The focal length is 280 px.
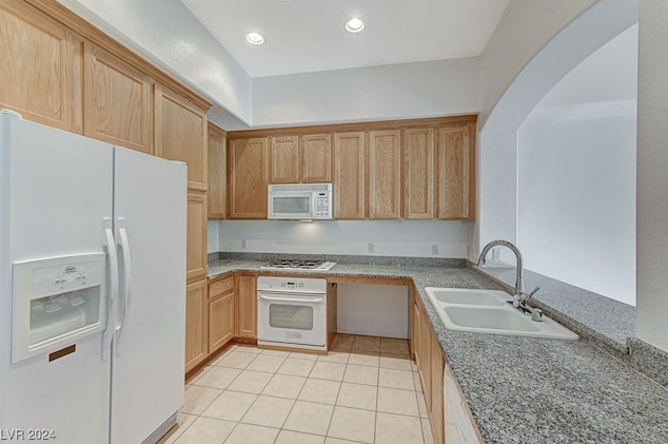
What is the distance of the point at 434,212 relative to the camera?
294 cm

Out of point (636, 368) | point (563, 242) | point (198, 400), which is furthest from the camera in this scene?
point (563, 242)

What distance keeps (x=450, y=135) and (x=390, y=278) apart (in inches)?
64.0

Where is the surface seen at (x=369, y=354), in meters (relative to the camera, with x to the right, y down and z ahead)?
(0.37, 1.39, 2.88)

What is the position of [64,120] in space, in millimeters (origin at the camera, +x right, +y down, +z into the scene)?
(-1380, -518, 1408)

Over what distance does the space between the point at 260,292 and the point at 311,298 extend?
56 cm

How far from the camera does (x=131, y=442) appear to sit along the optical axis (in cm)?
144

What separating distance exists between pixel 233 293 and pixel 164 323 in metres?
1.32

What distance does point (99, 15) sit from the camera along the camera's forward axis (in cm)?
147

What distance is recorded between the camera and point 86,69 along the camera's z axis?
59.9 inches

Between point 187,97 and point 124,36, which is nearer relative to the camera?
point 124,36

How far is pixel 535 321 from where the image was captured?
1.44 meters

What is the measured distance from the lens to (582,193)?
3.11 meters

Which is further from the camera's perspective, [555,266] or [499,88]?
[555,266]

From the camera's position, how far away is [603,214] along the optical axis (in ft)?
10.1

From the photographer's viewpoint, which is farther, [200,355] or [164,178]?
[200,355]

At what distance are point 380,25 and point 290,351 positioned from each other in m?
3.16

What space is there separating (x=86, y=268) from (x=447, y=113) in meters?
3.03

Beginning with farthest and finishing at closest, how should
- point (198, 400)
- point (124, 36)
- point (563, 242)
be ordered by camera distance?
point (563, 242), point (198, 400), point (124, 36)

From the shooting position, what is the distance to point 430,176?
9.63ft

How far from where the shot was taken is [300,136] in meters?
3.20

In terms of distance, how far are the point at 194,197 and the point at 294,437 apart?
6.36ft

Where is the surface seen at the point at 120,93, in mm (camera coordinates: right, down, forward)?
(-1327, -799, 1711)
